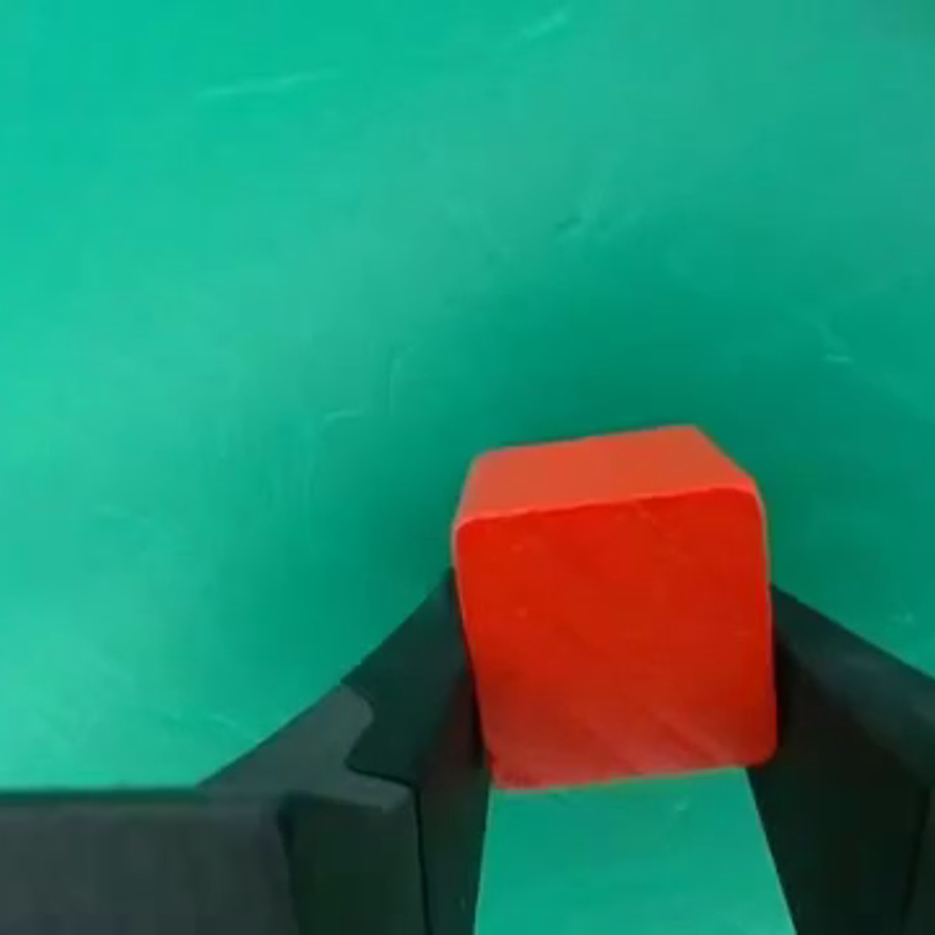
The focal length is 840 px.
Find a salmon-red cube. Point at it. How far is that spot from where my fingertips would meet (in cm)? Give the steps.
Where the fingertips would meet: pixel (612, 623), depth: about 11.0 cm
Salmon-red cube: pixel (611, 585), depth: about 8.0 cm
Ahead = object depth - fingertip depth = 8.0 - 11.0 = -3.0 cm
Right of the fingertips: about -0.3 cm
Down from the fingertips: about -0.9 cm
Distance = sqrt(ahead^2 + right^2 + down^2) = sqrt((-3.0)^2 + (-0.3)^2 + (-0.9)^2) = 3.1 cm
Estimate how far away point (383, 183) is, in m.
0.117
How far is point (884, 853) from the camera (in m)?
0.065
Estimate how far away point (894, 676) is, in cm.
7.6
